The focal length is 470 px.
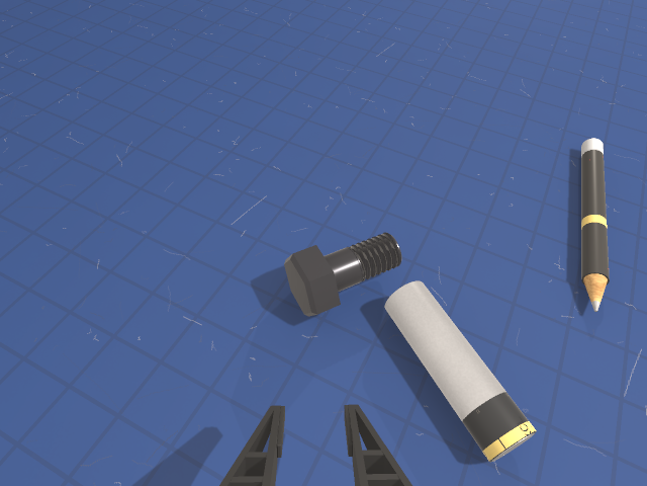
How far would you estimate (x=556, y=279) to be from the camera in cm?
20.9

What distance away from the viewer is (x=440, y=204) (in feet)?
0.773

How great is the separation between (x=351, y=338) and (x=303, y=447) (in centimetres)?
4.5

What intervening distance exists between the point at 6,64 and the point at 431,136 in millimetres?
268

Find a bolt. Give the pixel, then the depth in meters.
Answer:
(338, 270), 0.184 meters

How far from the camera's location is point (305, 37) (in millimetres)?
334

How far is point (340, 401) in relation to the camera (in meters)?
0.171

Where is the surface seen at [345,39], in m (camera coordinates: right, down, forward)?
(0.015, -0.144, 0.335)

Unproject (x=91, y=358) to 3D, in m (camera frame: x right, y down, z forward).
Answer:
(-0.087, 0.043, 0.177)

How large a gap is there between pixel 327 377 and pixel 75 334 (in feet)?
0.324

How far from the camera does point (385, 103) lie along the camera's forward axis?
28.8cm

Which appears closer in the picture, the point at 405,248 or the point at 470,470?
the point at 470,470

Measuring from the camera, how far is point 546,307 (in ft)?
0.655

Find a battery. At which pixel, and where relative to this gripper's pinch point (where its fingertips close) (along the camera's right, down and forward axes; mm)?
(459,372), offset (49, -5, 24)

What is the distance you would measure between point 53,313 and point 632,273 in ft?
0.816

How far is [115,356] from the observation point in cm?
17.8

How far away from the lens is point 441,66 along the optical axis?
31.8 centimetres

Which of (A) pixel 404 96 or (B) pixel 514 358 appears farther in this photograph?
(A) pixel 404 96

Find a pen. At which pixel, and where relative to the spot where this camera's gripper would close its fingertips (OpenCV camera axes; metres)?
(593,222), offset (0.128, -0.058, 0.082)

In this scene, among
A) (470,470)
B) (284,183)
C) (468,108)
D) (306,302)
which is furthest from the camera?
(468,108)
